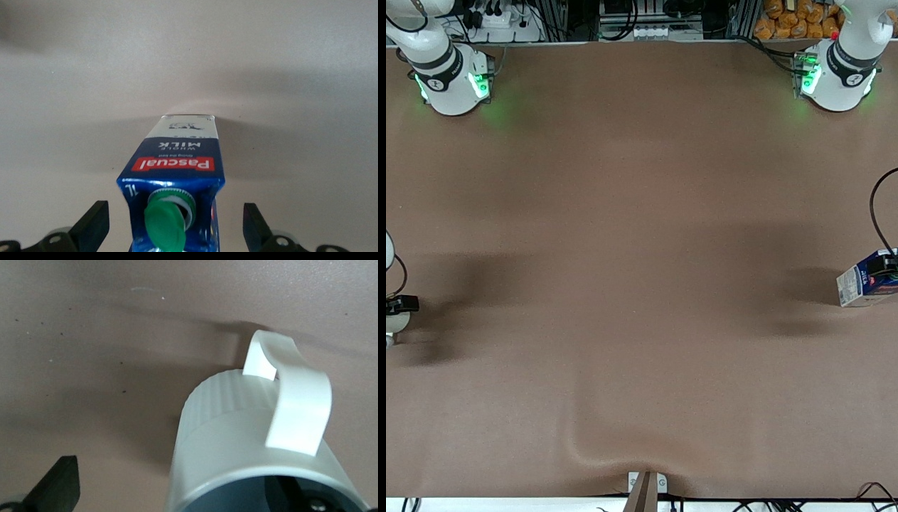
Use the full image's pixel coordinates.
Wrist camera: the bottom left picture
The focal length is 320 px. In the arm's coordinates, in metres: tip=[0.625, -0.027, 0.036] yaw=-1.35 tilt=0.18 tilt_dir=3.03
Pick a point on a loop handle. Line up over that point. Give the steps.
Loop handle: at (297, 400)
Going straight down, the gripper lands at: (180, 416)
Gap right in the image ≈ 0.048 m
Gap up in the image ≈ 0.056 m
Image right, in the arm's axes = (cos(yaw), sin(yaw)) = (cos(-1.35), sin(-1.35)) = (0.219, -0.976)
Image up, in the arm's axes = (-sin(yaw), cos(yaw)) = (0.976, 0.219)
Move = gap right × image right + gap up × image up = 0.048 × (0.219, -0.976) + 0.056 × (0.976, 0.219) = (0.065, -0.035) m
New position = tip + move = (0.625, -0.027) + (0.065, -0.035) = (0.690, -0.062) m
Distance to move = √(0.065² + (-0.035)²) = 0.074 m
Lined up before the move (within 0.02 m)? 0.074 ≥ 0.02, so no
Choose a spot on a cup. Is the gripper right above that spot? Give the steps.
Cup: at (233, 424)
Going straight down, the gripper lands at: (180, 416)
Gap right in the image ≈ 0.029 m
Gap up in the image ≈ 0.034 m (measured in the arm's xy plane; from this camera angle, the point appears below the landing spot)
Image right, in the arm's axes = (cos(yaw), sin(yaw)) = (cos(-1.35), sin(-1.35)) = (0.219, -0.976)
Image up, in the arm's axes = (-sin(yaw), cos(yaw)) = (0.976, 0.219)
Move = gap right × image right + gap up × image up = 0.029 × (0.219, -0.976) + 0.034 × (0.976, 0.219) = (0.040, -0.021) m
New position = tip + move = (0.625, -0.027) + (0.040, -0.021) = (0.665, -0.048) m
Distance to move = √(0.040² + (-0.021)²) = 0.045 m
Lined up (within 0.02 m)? 0.045 ≥ 0.02, so no
